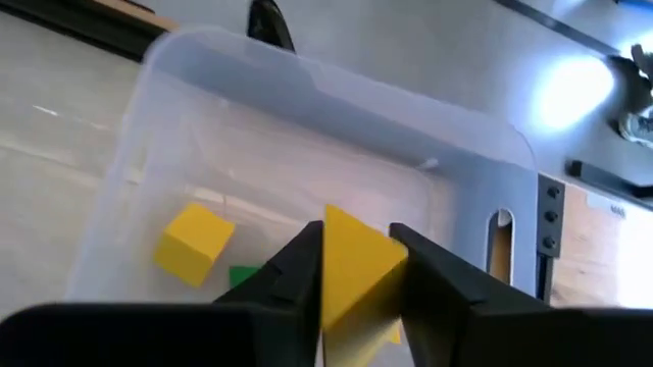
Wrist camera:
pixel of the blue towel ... Not in this picture
